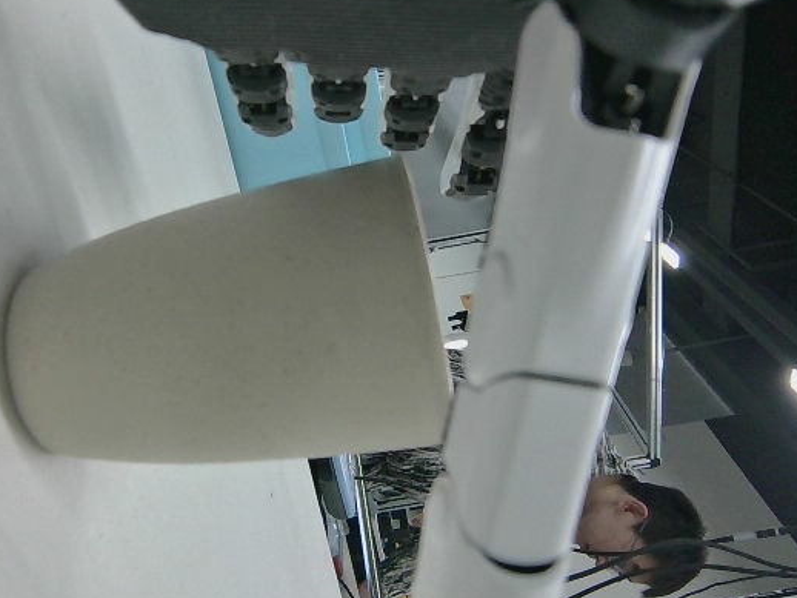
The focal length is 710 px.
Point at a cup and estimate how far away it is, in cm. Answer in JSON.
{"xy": [230, 325], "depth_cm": 15.9}
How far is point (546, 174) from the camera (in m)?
0.082
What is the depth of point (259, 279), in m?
0.160
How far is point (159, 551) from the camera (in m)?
0.255
